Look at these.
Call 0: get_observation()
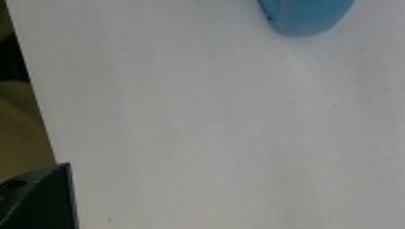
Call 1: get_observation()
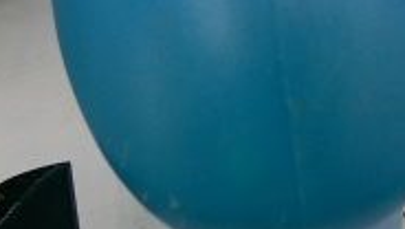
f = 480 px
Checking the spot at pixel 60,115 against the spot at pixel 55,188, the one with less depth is the spot at pixel 55,188.
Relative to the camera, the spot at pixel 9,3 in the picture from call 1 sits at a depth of 397 millimetres.
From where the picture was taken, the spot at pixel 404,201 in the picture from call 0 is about 272 millimetres away.
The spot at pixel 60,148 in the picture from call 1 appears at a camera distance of 265 millimetres.
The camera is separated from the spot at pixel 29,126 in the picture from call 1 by 284 millimetres.
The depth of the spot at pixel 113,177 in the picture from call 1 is 243 millimetres.
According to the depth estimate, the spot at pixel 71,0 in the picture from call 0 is 293 millimetres from the camera.
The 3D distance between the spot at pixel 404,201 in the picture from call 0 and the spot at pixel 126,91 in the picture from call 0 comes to 177 millimetres.
